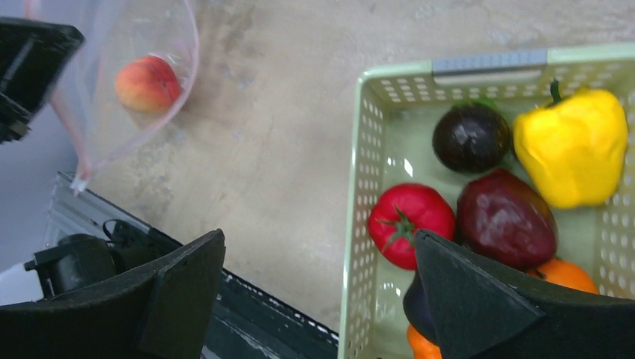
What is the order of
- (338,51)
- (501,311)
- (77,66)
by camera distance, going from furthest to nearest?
(77,66) → (338,51) → (501,311)

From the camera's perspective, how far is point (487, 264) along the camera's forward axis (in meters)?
0.100

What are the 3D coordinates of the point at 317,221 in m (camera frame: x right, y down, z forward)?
(-0.008, 0.045, 0.392)

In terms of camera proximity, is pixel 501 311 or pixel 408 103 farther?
pixel 408 103

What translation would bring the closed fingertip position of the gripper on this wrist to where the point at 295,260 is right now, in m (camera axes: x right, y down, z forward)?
(-0.033, 0.069, 0.255)

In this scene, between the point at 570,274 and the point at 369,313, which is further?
the point at 369,313

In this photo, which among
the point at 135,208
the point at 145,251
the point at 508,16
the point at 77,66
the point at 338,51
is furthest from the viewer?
the point at 77,66

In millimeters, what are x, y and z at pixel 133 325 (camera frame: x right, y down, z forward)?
(-45, 33, 76)

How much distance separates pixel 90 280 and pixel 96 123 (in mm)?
336

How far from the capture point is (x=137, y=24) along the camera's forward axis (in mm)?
539

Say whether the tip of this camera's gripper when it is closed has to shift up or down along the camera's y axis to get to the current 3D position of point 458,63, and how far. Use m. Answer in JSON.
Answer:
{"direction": "up", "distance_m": 0.122}

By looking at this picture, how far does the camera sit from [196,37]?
48.2 cm

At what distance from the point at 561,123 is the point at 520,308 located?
0.737 feet

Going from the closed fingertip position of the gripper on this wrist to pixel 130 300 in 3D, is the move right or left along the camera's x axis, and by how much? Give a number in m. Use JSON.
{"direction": "left", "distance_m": 0.043}

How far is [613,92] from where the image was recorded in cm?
25.1

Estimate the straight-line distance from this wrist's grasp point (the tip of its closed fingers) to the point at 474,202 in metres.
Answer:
0.171

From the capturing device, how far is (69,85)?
0.567 metres

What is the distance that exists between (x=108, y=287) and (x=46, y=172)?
2.256ft

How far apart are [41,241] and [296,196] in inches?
22.57

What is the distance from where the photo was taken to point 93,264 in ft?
1.237

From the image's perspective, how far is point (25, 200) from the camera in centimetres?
58.3

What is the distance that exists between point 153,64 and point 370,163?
1.032 feet

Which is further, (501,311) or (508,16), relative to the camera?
(508,16)

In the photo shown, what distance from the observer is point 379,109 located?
33.2 centimetres

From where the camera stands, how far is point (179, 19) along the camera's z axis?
1.635 ft

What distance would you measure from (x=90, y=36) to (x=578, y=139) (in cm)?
72.1

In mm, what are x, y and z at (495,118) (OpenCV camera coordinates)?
(144, -55, 270)
